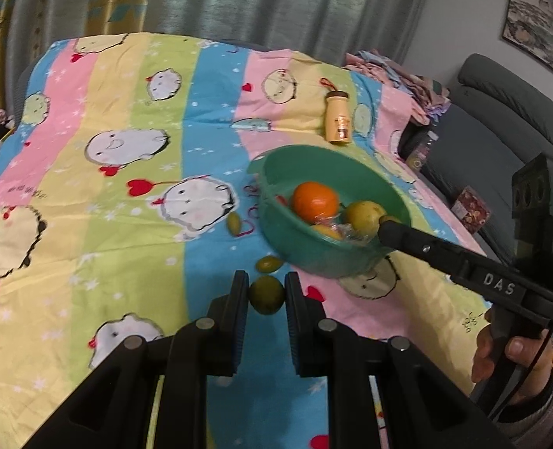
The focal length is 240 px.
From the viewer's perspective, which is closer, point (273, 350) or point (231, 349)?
point (231, 349)

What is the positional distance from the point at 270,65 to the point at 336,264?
50.3cm

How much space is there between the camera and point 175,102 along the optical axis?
1.477ft

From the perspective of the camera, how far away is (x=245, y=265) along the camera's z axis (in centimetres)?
25.7

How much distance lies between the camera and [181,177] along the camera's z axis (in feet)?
1.093

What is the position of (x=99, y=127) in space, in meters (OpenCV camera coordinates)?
(-0.376, -0.206, 0.374)

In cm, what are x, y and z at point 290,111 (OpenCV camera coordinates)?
(3.6, -28.5, 55.5)

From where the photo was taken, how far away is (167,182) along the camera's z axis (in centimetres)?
31.7

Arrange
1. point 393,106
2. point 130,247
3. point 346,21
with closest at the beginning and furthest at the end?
point 130,247
point 393,106
point 346,21

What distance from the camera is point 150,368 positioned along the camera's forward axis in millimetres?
60

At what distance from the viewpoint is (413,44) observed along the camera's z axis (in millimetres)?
983

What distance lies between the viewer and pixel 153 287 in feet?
0.672

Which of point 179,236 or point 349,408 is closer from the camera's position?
point 349,408

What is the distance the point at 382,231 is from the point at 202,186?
0.257 m

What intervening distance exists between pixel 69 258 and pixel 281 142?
44.9 cm

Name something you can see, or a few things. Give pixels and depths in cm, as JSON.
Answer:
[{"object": "striped cartoon bedsheet", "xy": [121, 206], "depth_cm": 26.0}, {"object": "green bowl", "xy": [307, 252], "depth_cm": 23.3}]

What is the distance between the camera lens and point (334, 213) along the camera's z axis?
1.029 feet

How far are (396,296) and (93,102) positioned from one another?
66.8 cm
